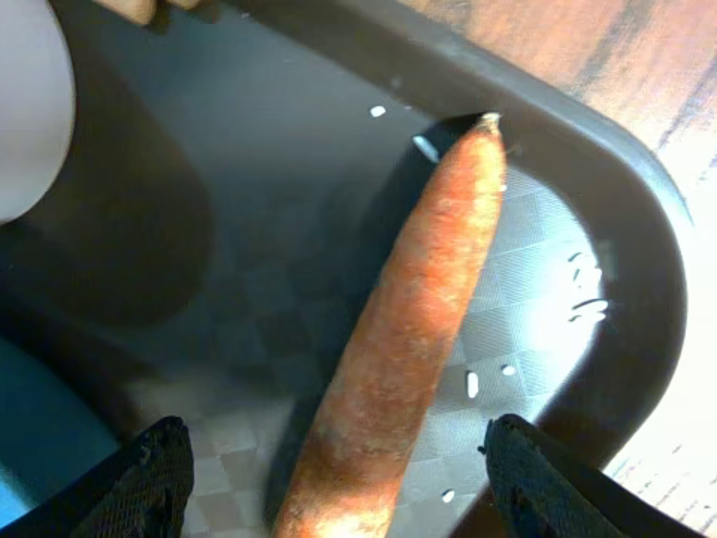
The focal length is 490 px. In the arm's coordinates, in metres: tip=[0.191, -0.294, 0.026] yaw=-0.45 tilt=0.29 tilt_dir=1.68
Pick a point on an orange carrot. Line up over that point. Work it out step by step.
Orange carrot: pixel (380, 395)
Where the gripper would land: (338, 413)
Offset right in the picture ~ 0.009 m
Offset up in the picture ~ 0.005 m
Picture right, in the arm's axes = (cos(yaw), sin(yaw)) = (cos(-0.45), sin(-0.45)) = (0.900, -0.435)
Picture up, in the arm's axes = (-sin(yaw), cos(yaw)) = (0.435, 0.900)
Move = offset right * picture right + offset up * picture up = 0.009 * (0.900, -0.435) + 0.005 * (0.435, 0.900) = (0.010, 0.001) m
Target = tip + move = (0.191, -0.294) + (0.010, 0.001) = (0.201, -0.293) m
Length of the move = sqrt(0.010**2 + 0.001**2) = 0.010 m
Lined up already (within 0.02 m)? 0.010 < 0.02, so yes
